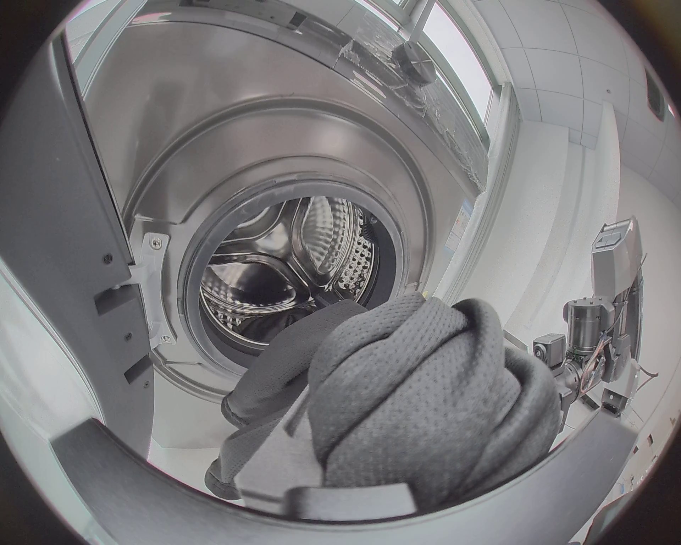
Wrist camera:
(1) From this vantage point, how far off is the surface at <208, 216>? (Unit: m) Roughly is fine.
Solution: The depth is 0.13 m.
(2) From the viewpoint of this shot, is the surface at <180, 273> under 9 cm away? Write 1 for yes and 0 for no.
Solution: 0
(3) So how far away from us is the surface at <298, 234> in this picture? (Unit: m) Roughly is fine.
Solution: Around 0.47 m.
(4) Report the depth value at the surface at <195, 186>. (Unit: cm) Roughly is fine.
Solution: About 12 cm.
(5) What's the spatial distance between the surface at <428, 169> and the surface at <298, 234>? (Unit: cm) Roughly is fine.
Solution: The distance is about 35 cm.
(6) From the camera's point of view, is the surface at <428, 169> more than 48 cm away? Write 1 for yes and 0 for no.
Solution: 0
